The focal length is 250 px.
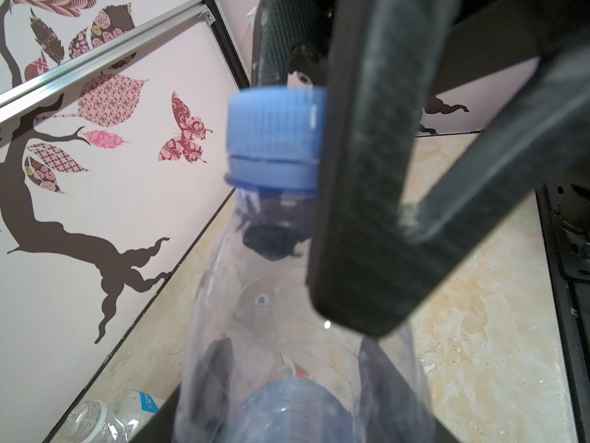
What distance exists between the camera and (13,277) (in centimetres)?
43.1

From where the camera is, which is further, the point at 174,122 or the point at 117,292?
the point at 174,122

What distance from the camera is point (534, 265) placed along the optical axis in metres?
0.364

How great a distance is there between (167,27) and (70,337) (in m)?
0.679

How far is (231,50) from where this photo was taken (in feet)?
2.440

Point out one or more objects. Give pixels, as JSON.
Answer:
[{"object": "blue cap", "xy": [274, 134]}, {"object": "squat bluish bottle", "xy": [278, 306]}]

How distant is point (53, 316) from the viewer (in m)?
0.479

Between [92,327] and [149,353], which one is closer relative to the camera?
[149,353]

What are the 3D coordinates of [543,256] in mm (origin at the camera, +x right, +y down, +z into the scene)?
(360, 46, 367)

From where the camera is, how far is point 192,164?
0.700 metres

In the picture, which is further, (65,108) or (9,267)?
(65,108)

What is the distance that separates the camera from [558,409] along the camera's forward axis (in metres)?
0.274

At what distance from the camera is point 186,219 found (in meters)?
0.696

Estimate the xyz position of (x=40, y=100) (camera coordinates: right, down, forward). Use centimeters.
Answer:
(-43.0, -19.1, 40.0)

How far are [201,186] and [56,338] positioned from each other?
0.439 meters

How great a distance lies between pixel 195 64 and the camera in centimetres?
67.4

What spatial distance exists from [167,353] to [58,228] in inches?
12.32

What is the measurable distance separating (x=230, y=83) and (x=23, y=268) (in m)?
0.668
